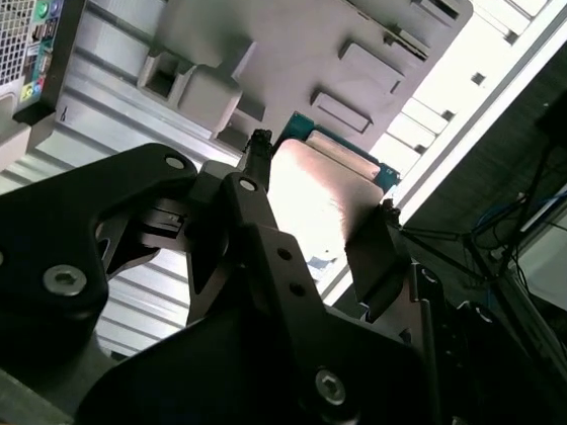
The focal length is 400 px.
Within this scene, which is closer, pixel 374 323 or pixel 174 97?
pixel 374 323

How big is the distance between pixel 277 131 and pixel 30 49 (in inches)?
8.15

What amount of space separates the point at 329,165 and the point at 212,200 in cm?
4.9

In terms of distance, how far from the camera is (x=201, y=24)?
13.22 inches

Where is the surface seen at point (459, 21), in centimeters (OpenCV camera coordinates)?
(14.3, -15.5, 32.4)

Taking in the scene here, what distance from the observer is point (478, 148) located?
128.3 cm

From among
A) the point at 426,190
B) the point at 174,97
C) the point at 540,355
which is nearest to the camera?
the point at 174,97

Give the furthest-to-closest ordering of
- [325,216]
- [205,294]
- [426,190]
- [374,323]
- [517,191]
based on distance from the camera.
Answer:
[517,191] > [426,190] > [325,216] > [374,323] > [205,294]

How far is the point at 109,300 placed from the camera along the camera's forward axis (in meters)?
0.516

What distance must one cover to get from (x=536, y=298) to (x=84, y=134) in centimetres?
159.5

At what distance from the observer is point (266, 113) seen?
1.224ft

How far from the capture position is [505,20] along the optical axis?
33.1 centimetres

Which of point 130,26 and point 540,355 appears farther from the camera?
point 540,355

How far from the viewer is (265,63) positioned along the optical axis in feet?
1.148

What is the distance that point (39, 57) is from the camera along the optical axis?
0.324 meters

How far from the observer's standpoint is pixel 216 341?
7.0cm

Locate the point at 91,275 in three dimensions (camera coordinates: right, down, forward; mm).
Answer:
(-32, 10, 66)

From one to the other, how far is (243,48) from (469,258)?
1.250m

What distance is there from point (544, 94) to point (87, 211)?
142.0 centimetres

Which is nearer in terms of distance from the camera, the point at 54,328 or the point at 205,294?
the point at 54,328

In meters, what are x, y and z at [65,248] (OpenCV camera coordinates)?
(-0.037, 0.006, 0.068)

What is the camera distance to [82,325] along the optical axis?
0.062m

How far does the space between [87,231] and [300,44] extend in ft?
1.011
